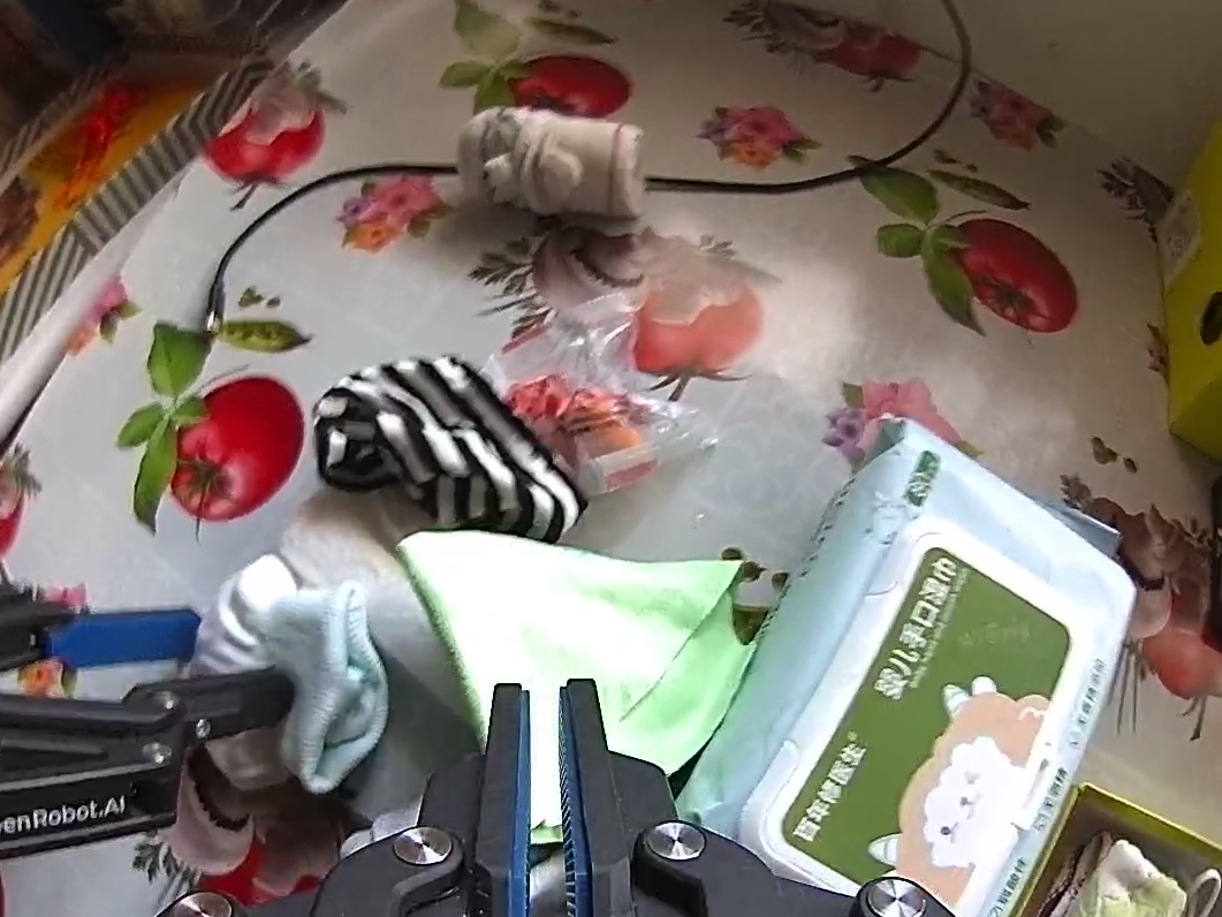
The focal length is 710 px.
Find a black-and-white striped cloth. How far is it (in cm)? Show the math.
Position in the image: (430, 430)
Opposite edges: (325, 395), (580, 493)
Size in the image = √((580 − 325)² + (493 − 395)²) = 273 px
Physical size ≈ 8.7 cm
Depth = focal length × physical size / size in the image = 710 × 8.7 / 273 = 22.6 cm
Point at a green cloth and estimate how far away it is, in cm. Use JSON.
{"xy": [525, 612], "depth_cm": 17.1}
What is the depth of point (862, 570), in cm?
15.9
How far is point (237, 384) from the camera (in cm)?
28.6
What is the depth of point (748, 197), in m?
0.285
